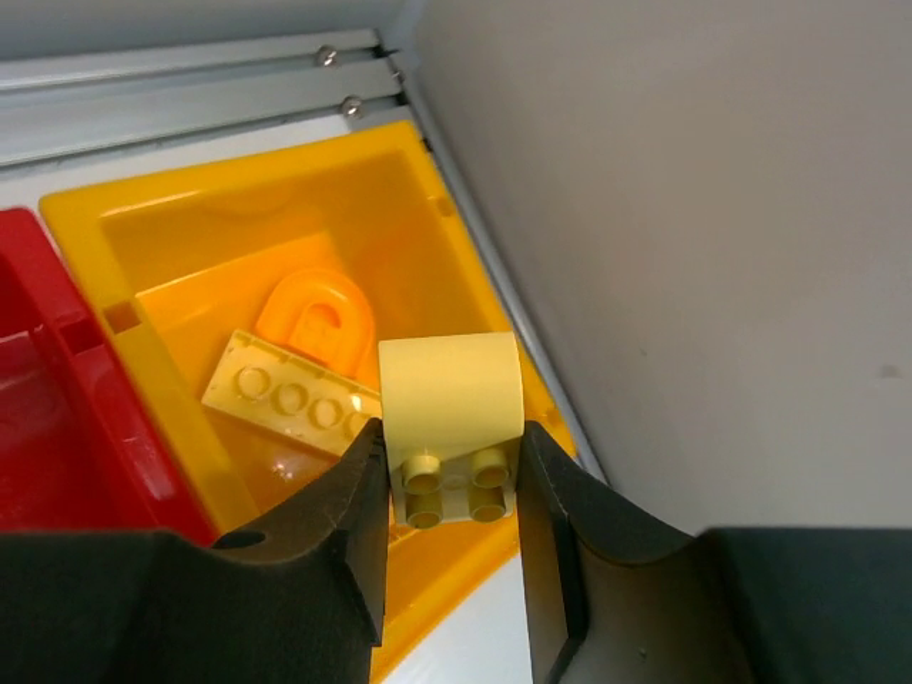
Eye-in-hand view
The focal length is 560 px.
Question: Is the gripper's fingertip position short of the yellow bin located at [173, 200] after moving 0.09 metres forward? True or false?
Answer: False.

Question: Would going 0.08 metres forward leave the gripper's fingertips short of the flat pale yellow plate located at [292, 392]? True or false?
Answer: False.

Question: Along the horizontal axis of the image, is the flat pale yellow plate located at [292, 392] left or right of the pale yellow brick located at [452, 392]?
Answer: Left.

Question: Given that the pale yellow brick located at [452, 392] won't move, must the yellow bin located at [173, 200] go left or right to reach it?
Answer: Right.

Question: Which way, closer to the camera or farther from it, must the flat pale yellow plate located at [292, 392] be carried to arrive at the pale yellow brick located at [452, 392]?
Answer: Closer.

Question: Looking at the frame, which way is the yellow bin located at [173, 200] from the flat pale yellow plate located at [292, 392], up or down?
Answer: Up.

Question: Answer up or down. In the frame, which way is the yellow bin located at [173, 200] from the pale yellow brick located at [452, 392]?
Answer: Up.

